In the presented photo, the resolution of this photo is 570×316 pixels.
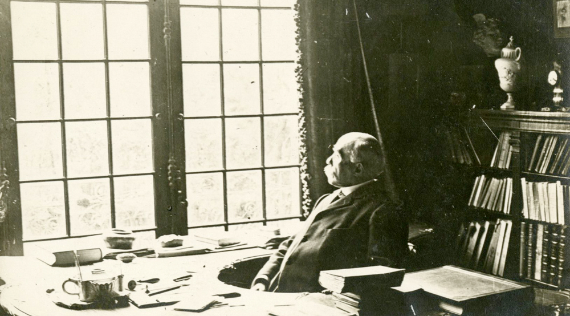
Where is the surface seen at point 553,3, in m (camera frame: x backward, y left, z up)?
(-3.78, -1.75, 1.01)

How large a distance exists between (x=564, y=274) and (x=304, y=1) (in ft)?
7.94

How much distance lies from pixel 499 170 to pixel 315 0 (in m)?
1.72

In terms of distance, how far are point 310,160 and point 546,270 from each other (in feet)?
5.51

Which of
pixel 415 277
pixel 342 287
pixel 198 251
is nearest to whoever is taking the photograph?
pixel 342 287

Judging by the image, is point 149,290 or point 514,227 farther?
point 514,227

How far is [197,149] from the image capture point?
3.90 meters

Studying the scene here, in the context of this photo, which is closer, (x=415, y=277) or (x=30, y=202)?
(x=415, y=277)

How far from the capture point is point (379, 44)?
416cm

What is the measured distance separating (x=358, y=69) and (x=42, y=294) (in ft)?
8.59

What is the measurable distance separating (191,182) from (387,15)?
1821mm

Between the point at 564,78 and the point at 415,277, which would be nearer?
the point at 415,277

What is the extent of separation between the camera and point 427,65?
4227 mm

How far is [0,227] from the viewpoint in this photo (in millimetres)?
3441

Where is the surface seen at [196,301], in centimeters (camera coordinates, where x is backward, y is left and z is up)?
(-224, 34, -56)

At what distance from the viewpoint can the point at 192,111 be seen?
3.87 m

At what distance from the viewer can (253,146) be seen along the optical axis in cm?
409

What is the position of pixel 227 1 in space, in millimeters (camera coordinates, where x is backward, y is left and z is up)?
(-3924, 393, 1063)

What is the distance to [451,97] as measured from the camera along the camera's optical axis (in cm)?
424

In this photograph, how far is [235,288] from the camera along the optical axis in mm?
2396

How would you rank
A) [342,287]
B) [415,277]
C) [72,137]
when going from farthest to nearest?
[72,137], [415,277], [342,287]

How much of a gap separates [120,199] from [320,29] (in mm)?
1760

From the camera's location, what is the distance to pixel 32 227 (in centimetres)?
354
